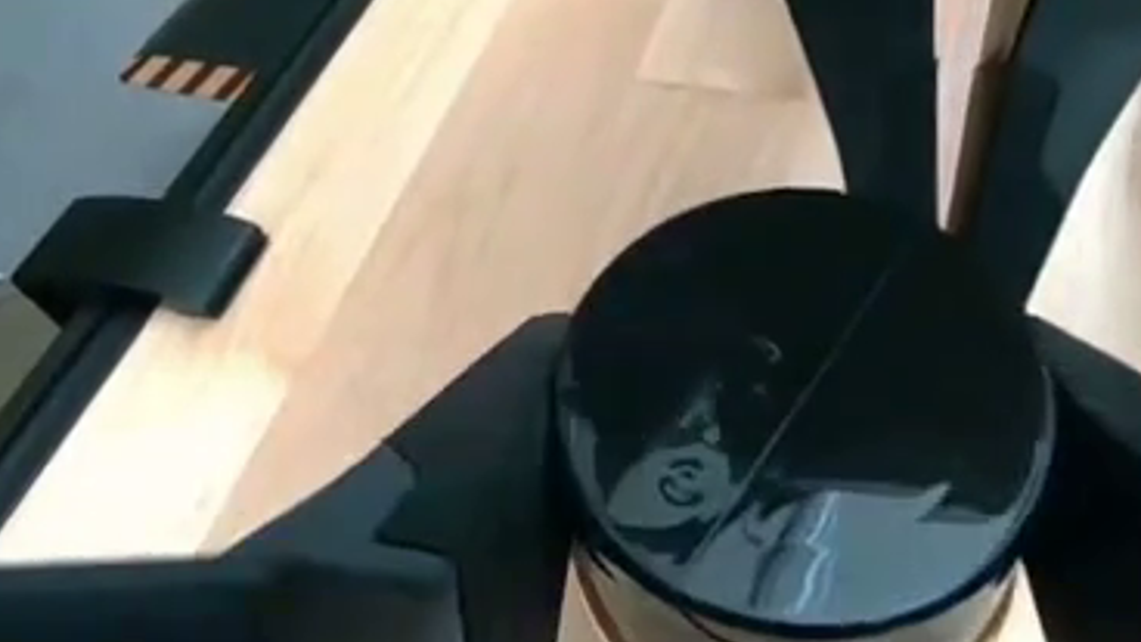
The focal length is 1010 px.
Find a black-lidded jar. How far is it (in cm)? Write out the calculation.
Position in the image: (804, 395)
Edges: (567, 484), (1048, 436)
Span in pixels = sqrt((1048 - 567)**2 + (484 - 436)**2) = 483 px
Physical span ~ 3.9 cm
Distance from the camera = focal length * physical span / span in pixels = 1010 * 3.9 / 483 = 8.2 cm
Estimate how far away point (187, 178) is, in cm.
26.4
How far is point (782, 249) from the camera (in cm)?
9.5
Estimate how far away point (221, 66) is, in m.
1.570
